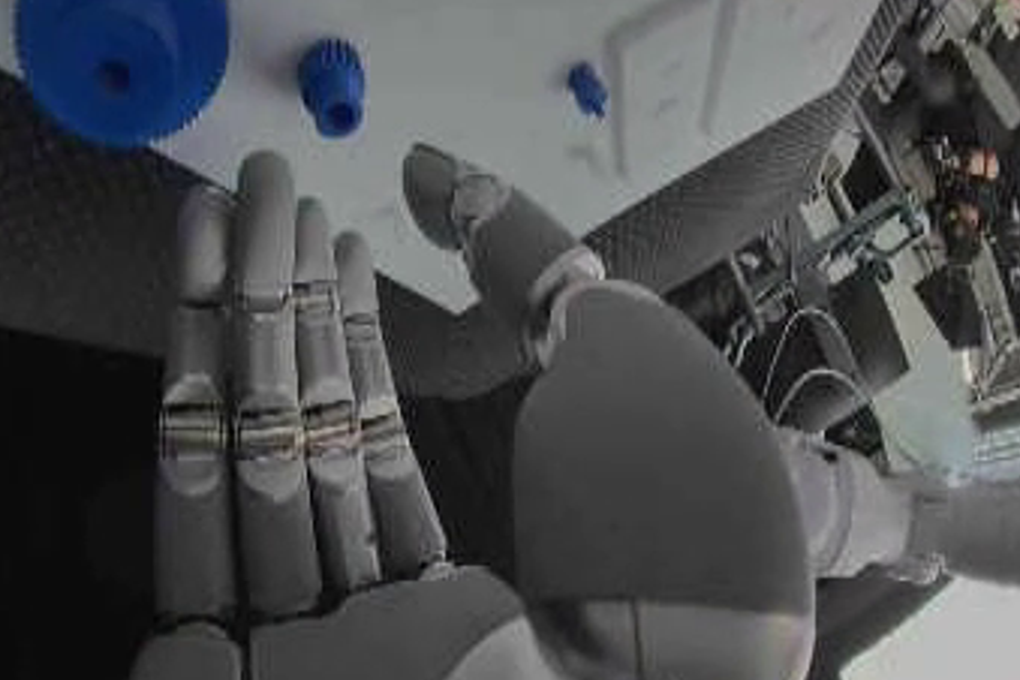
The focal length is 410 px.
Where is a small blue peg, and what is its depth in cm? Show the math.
Location: (332, 82)
Endpoints: (330, 40), (330, 136)
Apparent size = 136 − 40 = 96 px
Actual size ≈ 2.5 cm
Depth = focal length × actual size / apparent size = 410 × 2.5 / 96 = 10.7 cm
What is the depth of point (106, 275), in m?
0.154
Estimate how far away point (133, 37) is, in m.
0.064
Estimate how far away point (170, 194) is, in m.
0.138
